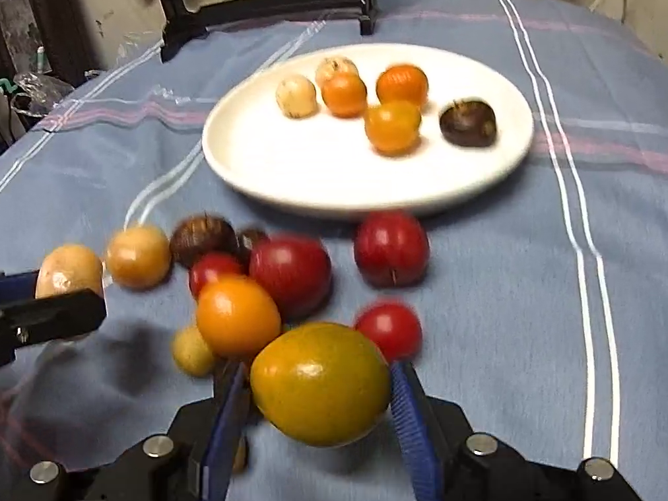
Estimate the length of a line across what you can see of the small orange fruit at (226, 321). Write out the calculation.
Physical size ~ 3.5 cm
Edges: (202, 337), (269, 296)
Apparent size = sqrt((269 - 202)**2 + (337 - 296)**2) = 79 px
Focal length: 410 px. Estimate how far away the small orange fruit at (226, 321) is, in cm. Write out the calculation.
Depth = focal length * physical size / apparent size = 410 * 3.5 / 79 = 18.2 cm
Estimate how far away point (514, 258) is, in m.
0.21
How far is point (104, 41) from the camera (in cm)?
138.6
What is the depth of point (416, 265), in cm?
19.9
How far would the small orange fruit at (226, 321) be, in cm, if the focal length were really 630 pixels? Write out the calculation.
Depth = focal length * physical size / apparent size = 630 * 3.5 / 79 = 27.9 cm
